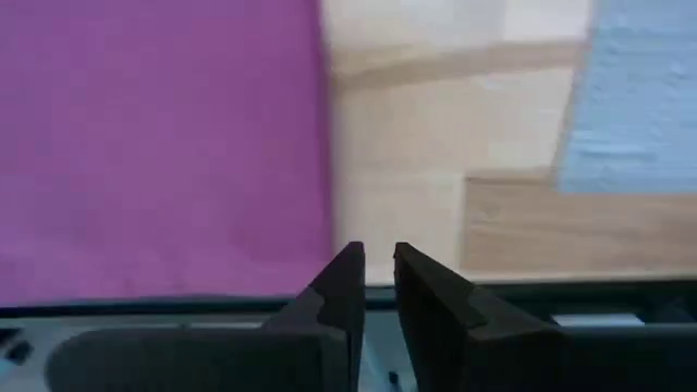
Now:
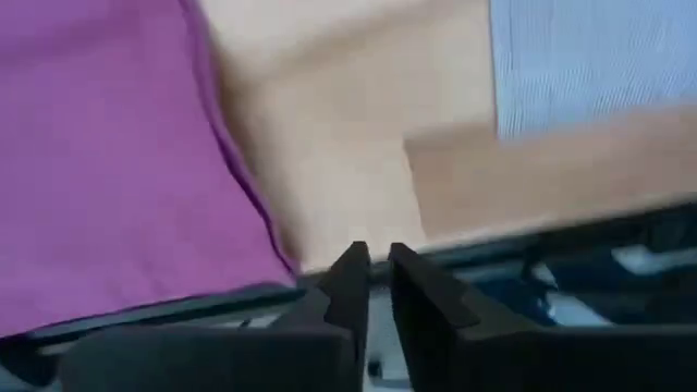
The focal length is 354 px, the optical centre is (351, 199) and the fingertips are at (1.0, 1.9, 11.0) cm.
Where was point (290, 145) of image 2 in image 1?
[352, 154]
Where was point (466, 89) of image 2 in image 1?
[538, 140]
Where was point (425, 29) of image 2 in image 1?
[519, 75]
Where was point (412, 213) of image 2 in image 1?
[455, 246]
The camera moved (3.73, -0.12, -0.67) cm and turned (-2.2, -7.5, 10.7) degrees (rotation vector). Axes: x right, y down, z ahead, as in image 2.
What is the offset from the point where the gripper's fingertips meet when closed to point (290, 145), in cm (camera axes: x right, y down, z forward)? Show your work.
In image 1: (352, 154)
Lens distortion: small
Without the rotation = (352, 154) rotated by (2.2, 7.5, -10.7) degrees = (389, 136)
Parallax in x = 389 - 290 = 99 px
Pixels from centre = 389 - 351 = 38 px
Depth = (focal length * move right - pixels from centre * move ahead) / parallax = (354 * 3.73 - 38 * (-0.67)) / 99 = (1320.42 - (-25.46)) / 99 = 1345.88 / 99 = 13.6 cm
Right of the camera = (x - centre x) * depth / focal length = (290 - 351) * 13.6 / 354 = -2.3 cm
Down from the camera = (y - centre y) * depth / focal length = (145 - 199) * 13.6 / 354 = -2.1 cm
From the fingertips = (right, down, depth) - fingertips = (-2.3, -2.1, 13.6) - (1.0, 1.9, 11.0) = (-3.3, -4.0, 2.6) cm
Is that point where the fingertips would close? no
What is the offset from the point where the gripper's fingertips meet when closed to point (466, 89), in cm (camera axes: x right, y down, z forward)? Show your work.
In image 1: (538, 140)
Lens distortion: small
Without the rotation = (538, 140) rotated by (2.2, 7.5, -10.7) degrees = (587, 79)
Parallax in x = 587 - 466 = 121 px
Pixels from centre = 587 - 351 = 236 px
Depth = (focal length * move right - pixels from centre * move ahead) / parallax = (354 * 3.73 - 236 * (-0.67)) / 121 = (1320.42 - (-158.12)) / 121 = 1478.54 / 121 = 12.2 cm
Right of the camera = (x - centre x) * depth / focal length = (466 - 351) * 12.2 / 354 = 4.0 cm
Down from the camera = (y - centre y) * depth / focal length = (89 - 199) * 12.2 / 354 = -3.8 cm
From the fingertips = (right, down, depth) - fingertips = (4.0, -3.8, 12.2) - (1.0, 1.9, 11.0) = (3.0, -5.7, 1.2) cm
Is that point where the fingertips would close? no
